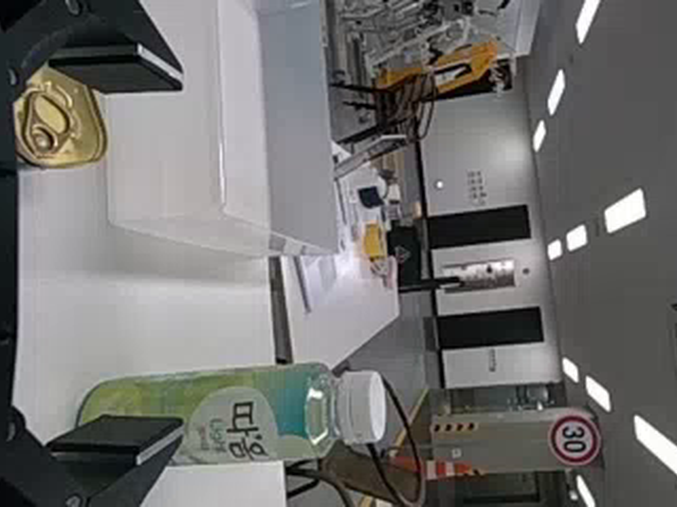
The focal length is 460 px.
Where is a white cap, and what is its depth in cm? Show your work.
Pixel: (362, 406)
Edges: (362, 370), (362, 444)
Apparent size = 444 - 370 = 74 px
Physical size ≈ 4.0 cm
Depth = focal length * physical size / apparent size = 460 * 4.0 / 74 = 24.9 cm
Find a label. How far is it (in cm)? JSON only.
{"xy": [231, 425], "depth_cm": 25.2}
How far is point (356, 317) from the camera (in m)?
1.318
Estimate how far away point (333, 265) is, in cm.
113.4
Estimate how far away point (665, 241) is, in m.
3.813
